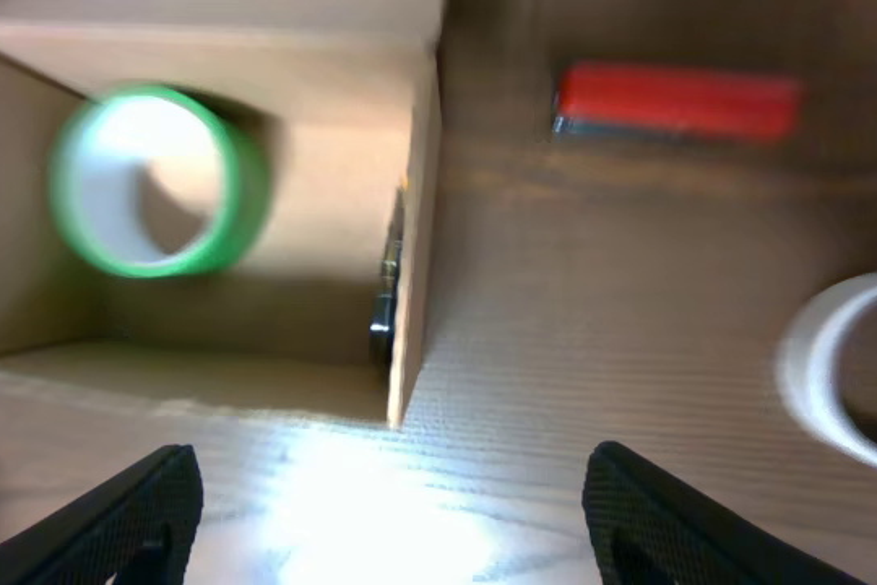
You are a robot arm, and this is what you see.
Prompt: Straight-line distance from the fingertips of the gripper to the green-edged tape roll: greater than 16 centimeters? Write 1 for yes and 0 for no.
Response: 1

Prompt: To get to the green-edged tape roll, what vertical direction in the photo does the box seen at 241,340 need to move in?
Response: Up

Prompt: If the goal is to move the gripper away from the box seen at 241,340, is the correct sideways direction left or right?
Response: Right

